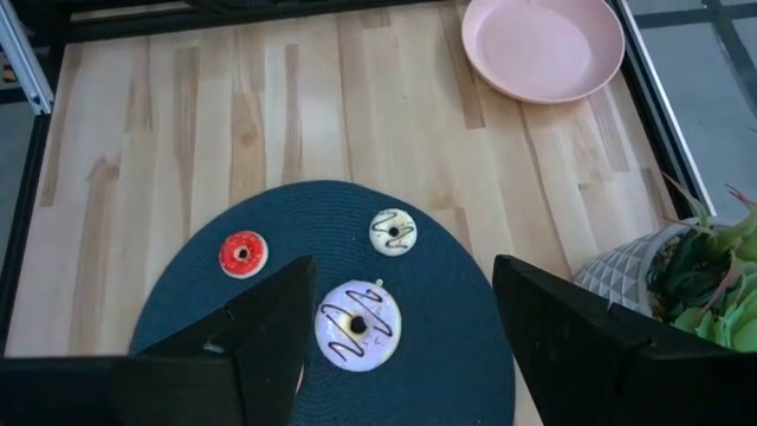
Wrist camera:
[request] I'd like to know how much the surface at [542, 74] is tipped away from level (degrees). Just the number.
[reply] 3
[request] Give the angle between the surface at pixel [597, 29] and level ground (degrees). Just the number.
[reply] 35
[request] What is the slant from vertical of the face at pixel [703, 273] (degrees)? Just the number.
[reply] 42
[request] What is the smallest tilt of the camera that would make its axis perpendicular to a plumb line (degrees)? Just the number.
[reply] 71
